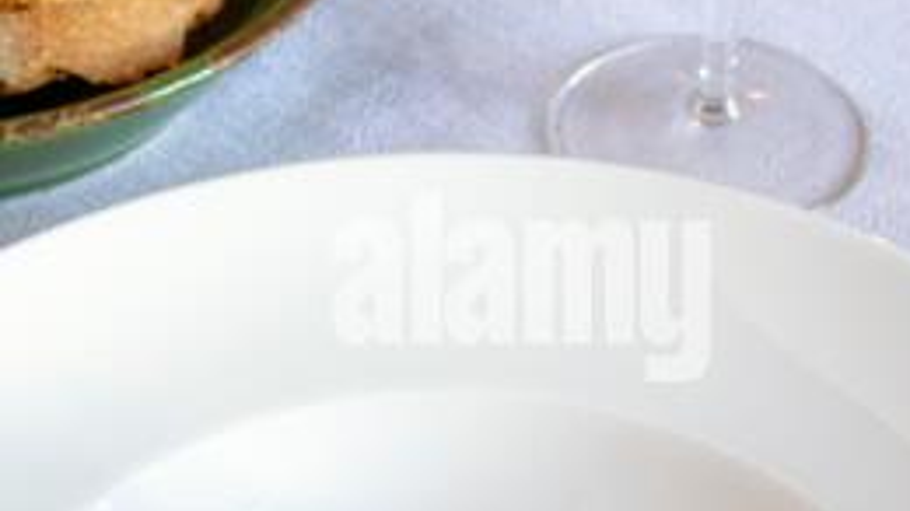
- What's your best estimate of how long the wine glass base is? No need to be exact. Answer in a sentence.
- It's 0.07 m long.
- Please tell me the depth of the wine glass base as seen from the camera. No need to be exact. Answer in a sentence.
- It's 0.80 m away.
